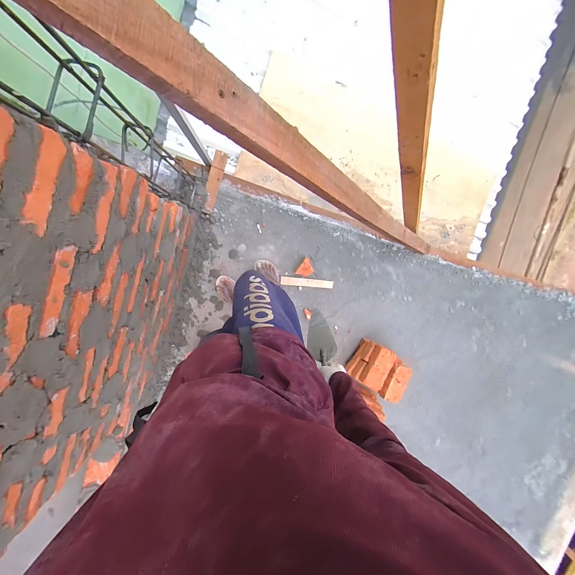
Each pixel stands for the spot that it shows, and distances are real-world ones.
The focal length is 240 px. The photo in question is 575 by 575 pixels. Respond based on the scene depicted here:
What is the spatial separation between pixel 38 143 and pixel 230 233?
876mm

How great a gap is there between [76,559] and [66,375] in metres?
0.52

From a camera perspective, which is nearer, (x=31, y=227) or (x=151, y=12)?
(x=151, y=12)

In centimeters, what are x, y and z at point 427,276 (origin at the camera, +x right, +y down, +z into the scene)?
(77.0, -5.9, 134.0)

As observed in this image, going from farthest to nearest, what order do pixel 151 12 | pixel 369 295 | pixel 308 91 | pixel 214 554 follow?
pixel 308 91
pixel 369 295
pixel 151 12
pixel 214 554

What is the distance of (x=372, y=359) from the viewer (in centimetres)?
119.0

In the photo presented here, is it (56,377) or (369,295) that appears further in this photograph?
(369,295)

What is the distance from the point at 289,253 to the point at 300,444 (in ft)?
3.52

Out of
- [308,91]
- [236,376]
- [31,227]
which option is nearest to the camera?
[236,376]

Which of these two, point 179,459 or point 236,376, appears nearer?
point 179,459

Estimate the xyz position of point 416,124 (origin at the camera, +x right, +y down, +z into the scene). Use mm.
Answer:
(245, -310, 464)

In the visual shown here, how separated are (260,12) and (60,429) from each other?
270.4 cm

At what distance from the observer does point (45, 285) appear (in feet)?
1.38

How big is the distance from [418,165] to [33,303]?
838 mm

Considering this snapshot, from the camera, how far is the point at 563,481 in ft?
5.42

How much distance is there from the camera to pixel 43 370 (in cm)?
47.4

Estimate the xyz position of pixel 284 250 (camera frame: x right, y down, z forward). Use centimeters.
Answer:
(-1.4, -18.7, 123.6)

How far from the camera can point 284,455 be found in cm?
19.6

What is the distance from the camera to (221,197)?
1180 mm

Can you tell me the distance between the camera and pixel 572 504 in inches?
66.29

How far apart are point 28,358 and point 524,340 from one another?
209.8cm

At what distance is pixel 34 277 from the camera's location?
1.295ft

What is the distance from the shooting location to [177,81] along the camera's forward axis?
0.796ft
